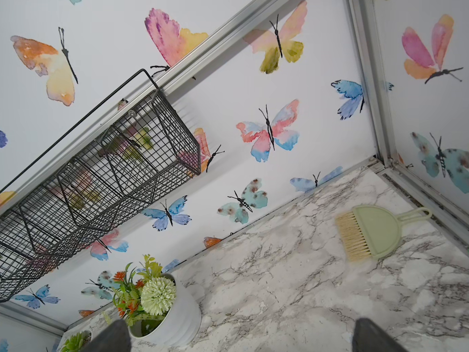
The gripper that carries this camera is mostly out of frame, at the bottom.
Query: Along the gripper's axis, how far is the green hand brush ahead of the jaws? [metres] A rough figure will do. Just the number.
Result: 0.32
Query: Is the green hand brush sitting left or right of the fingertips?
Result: right
